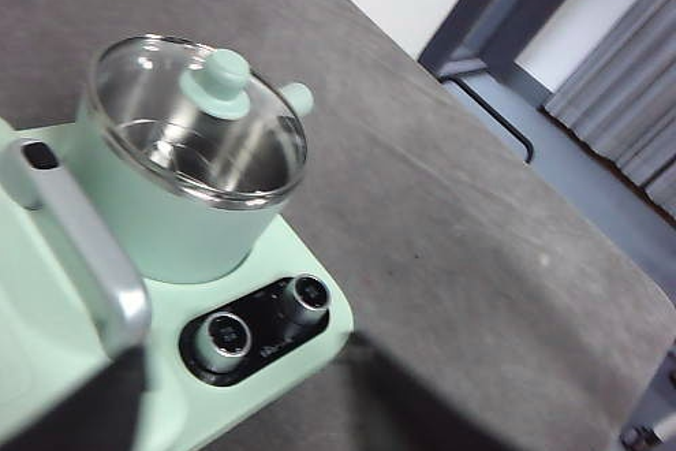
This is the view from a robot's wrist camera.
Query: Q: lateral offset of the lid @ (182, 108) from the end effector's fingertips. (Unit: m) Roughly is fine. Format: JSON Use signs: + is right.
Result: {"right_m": -0.05}
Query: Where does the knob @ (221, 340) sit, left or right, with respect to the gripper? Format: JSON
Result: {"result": "left"}
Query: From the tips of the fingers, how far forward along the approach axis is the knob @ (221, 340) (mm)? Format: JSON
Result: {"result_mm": 223}
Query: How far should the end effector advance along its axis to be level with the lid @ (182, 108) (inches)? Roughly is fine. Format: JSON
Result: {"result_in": 12}
